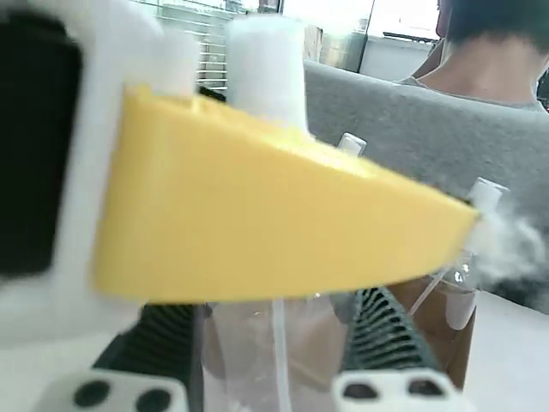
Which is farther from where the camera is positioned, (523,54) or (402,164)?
(523,54)

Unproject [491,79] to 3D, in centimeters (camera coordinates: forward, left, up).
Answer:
(48.0, -25.8, 15.7)

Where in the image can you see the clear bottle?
(239, 334)

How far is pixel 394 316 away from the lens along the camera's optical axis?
94mm

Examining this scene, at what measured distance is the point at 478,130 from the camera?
1.170 feet

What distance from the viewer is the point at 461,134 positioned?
364mm

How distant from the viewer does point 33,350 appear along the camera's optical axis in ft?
0.814

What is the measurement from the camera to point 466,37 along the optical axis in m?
0.510

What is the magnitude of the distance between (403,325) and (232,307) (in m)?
0.041

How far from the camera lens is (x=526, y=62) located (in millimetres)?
481

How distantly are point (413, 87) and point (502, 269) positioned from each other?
0.208m

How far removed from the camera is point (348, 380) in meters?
0.075

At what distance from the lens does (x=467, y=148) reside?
0.364 m

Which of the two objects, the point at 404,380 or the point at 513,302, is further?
the point at 513,302

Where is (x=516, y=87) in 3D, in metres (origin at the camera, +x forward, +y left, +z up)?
(0.475, -0.288, 0.145)

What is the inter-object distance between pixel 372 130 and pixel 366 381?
1.178ft

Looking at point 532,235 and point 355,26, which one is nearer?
point 532,235
